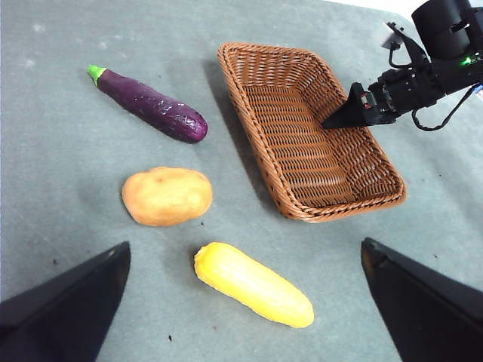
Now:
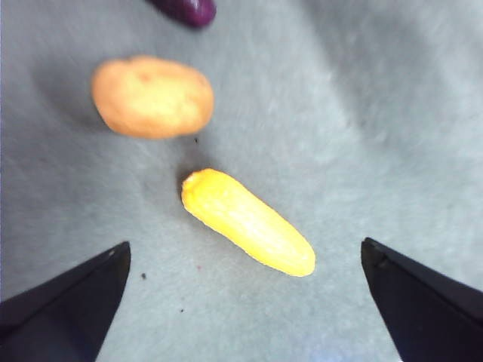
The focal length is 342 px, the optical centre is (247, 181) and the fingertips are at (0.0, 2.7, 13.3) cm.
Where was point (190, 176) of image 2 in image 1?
[199, 250]
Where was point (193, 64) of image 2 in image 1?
[194, 167]
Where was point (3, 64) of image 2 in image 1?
[57, 187]
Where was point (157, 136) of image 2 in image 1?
[171, 222]
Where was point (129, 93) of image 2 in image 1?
[149, 192]
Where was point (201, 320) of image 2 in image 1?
out of view
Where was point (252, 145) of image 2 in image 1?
[248, 222]
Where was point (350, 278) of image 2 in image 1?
[351, 328]
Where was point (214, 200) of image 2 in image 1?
[220, 265]
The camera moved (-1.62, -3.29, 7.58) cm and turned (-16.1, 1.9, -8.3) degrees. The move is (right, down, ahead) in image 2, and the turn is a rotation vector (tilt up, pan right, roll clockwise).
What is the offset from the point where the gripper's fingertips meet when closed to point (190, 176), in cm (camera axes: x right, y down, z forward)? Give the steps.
Match in image 1: (199, 250)
Lens distortion: small
Corrected for the turn = (199, 250) rotated by (16.1, -1.9, 8.3) degrees = (186, 145)
Shift in y = 145 − 176 = -31 px
Pixels from centre = 145 − 181 = -36 px
Depth = (focal length × move down − pixels from centre × move ahead) ÷ shift = (342 × (-3.29) − (-36) × 7.58) ÷ (-31) = (-1125.18 − (-272.88)) ÷ (-31) = -852.3 ÷ (-31) = 27.5 cm
Right of the camera = (x − centre x) × depth ÷ focal length = (190 − 247) × 27.5 ÷ 342 = -4.6 cm
Down from the camera = (y − centre y) × depth ÷ focal length = (176 − 181) × 27.5 ÷ 342 = -0.4 cm
From the fingertips = (right, down, depth) − fingertips = (-4.6, -0.4, 27.5) − (0.0, 2.7, 13.3) = (-4.6, -3.1, 14.2) cm
Between the fingers? no
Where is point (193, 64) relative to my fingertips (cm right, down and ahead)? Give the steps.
Match in image 1: (194, 167)
Lens distortion: small
Corrected for the turn = (194, 167) rotated by (16.1, -1.9, 8.3) degrees = (189, 58)
Shift in y = 58 − 64 = -6 px, too small to triangulate
Depth by eye ≈ 33.1 cm
Right of the camera = (x − centre x) × depth ÷ focal length = (193 − 247) × 33.1 ÷ 342 = -5.2 cm
Down from the camera = (y − centre y) × depth ÷ focal length = (64 − 181) × 33.1 ÷ 342 = -11.3 cm
From the fingertips = (right, down, depth) − fingertips = (-5.2, -11.3, 33.1) − (0.0, 2.7, 13.3) = (-5.2, -14.0, 19.8) cm
Between the fingers? no
